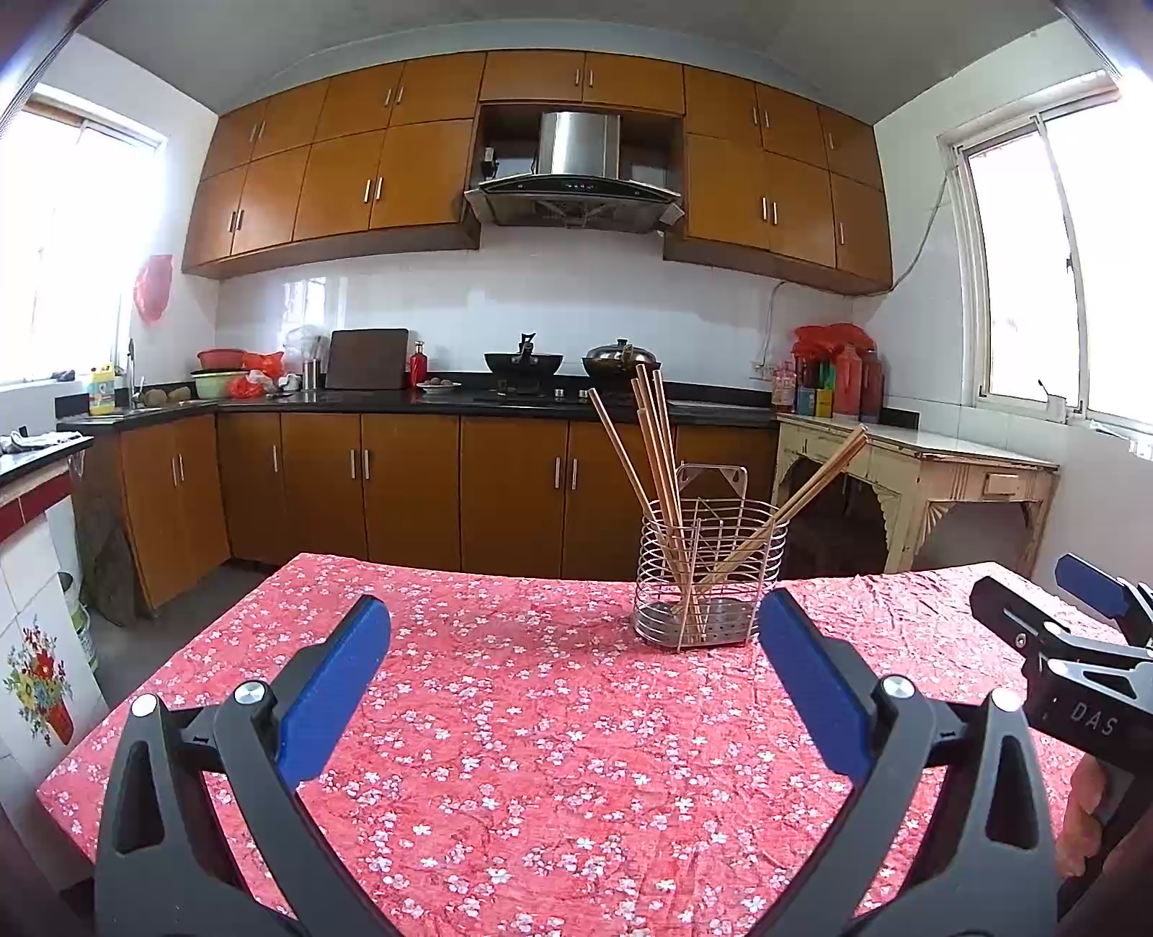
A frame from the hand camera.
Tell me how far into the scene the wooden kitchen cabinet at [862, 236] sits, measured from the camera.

about 1.530 m

